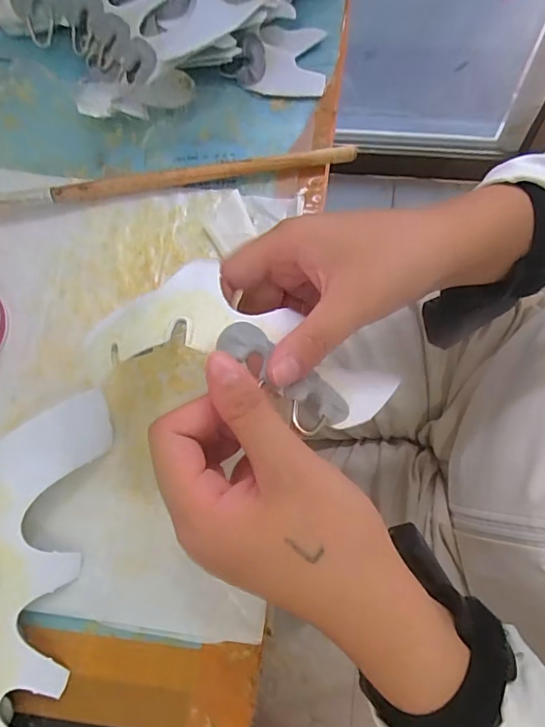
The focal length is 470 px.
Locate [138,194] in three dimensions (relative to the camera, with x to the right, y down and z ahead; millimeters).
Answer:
(-90, -113, 334)

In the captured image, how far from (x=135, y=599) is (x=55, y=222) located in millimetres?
248

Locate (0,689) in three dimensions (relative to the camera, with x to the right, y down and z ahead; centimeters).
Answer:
(-13.9, 16.8, 23.8)

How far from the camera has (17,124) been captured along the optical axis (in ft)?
1.110

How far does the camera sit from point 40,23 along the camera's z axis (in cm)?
38.2

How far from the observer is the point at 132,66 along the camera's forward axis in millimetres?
347

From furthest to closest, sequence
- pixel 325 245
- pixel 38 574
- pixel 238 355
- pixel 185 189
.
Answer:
pixel 185 189 → pixel 38 574 → pixel 325 245 → pixel 238 355

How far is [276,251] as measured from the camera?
9.10 inches

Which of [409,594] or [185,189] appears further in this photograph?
[185,189]

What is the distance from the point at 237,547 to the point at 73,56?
15.25 inches

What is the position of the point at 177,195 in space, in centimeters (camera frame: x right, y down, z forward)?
(-6.4, -11.3, 33.3)

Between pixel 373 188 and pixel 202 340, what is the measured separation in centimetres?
111.0

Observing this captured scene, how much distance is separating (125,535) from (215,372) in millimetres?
132

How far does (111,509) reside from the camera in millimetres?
272

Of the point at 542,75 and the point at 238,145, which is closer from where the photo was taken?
the point at 238,145

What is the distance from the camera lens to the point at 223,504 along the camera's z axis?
17.6 centimetres

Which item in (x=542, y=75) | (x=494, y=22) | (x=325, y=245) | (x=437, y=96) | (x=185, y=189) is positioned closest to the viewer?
(x=325, y=245)

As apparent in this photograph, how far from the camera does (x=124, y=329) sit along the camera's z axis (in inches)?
8.75

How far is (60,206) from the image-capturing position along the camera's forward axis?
0.336 m

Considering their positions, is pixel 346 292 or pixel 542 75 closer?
pixel 346 292

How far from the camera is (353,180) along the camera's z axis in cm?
119.2

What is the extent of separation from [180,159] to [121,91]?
0.198 feet

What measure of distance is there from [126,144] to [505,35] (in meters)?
1.422
